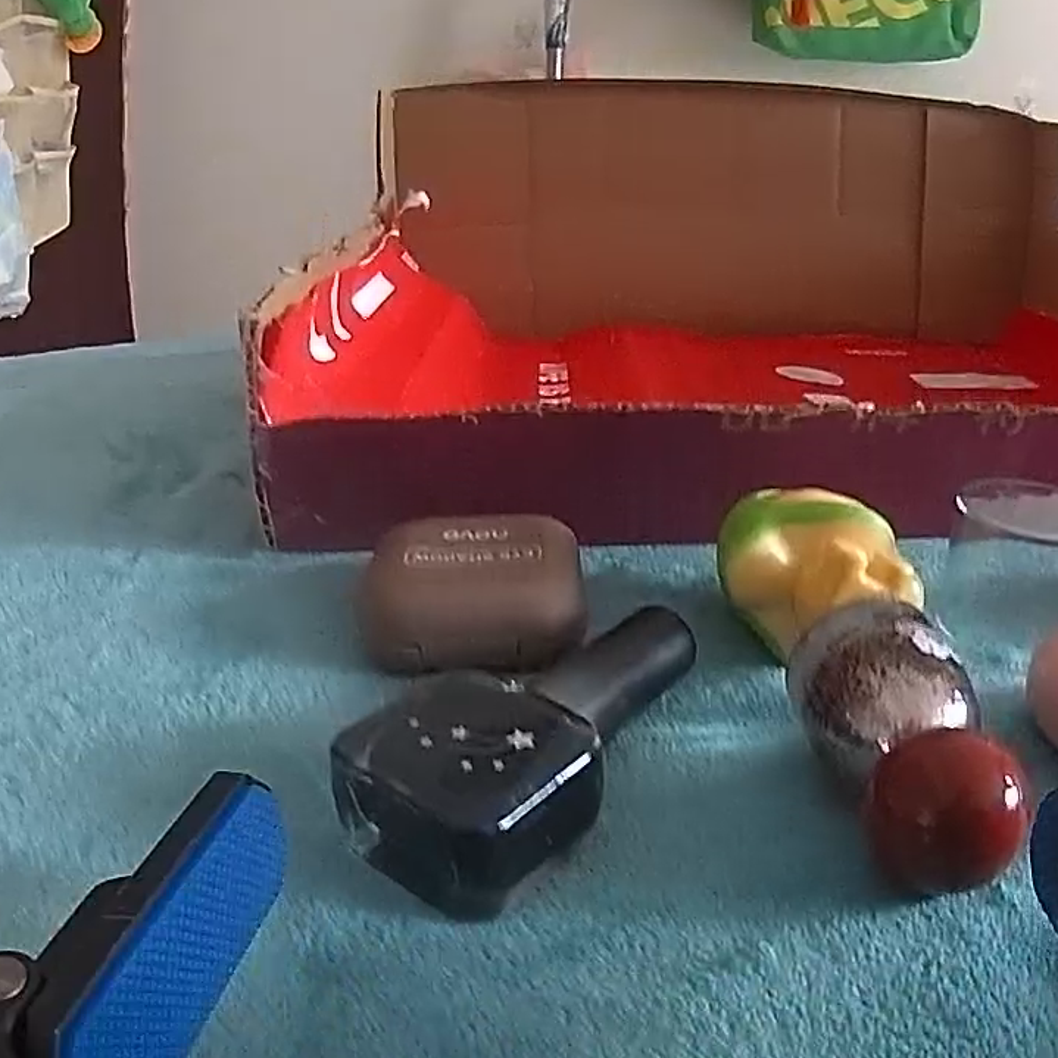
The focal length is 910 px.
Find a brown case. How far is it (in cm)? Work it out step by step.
Location: (452, 592)
Opposite edges: (356, 597), (582, 591)
Size in pixels = √((582 − 356)² + (597 − 591)²) = 226 px
Physical size ≈ 4.7 cm
Depth = focal length × physical size / size in pixels = 910 × 4.7 / 226 = 18.9 cm
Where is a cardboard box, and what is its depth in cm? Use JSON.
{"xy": [648, 306], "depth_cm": 47.0}
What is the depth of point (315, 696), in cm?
17.2
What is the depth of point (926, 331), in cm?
48.8
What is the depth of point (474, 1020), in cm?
10.4
